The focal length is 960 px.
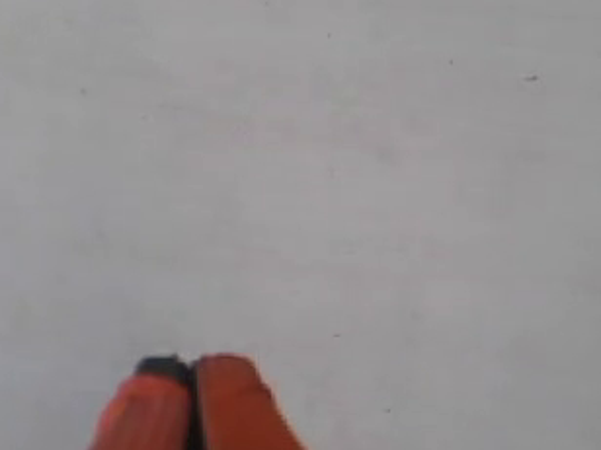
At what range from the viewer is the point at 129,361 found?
259 mm

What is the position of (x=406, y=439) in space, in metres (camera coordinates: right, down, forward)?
(0.028, 0.057, 0.263)

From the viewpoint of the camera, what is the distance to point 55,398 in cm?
25.8

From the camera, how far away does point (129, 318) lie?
25.9 cm

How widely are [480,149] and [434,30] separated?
0.04 metres

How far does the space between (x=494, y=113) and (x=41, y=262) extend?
12.9 cm

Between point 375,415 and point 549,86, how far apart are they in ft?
0.33

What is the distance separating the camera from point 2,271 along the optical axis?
0.26 m

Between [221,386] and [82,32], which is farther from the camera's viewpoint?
[82,32]

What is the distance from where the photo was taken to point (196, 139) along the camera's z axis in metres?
0.26

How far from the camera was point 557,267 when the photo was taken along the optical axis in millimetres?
266

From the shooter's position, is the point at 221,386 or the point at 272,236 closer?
the point at 221,386

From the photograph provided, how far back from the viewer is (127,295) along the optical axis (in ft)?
0.85

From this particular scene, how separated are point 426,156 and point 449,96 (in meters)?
0.02

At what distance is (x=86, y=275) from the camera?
259mm

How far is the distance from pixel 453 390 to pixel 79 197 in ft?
0.37

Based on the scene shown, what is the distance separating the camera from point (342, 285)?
263 mm

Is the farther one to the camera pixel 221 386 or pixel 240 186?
pixel 240 186

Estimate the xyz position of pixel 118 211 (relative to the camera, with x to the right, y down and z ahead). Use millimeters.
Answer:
(-50, -4, 259)

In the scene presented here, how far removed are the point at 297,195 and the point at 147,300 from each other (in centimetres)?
5.0

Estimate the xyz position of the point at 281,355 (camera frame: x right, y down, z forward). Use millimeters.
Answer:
(-5, 35, 262)
